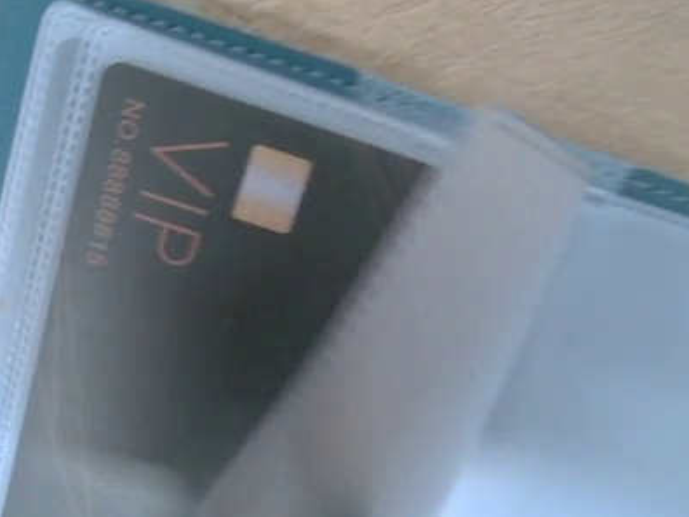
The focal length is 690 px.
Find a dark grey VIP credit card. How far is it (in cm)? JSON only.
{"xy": [228, 221], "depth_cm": 10.1}
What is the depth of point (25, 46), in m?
0.101
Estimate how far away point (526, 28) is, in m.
0.102
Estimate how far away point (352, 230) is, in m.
0.100
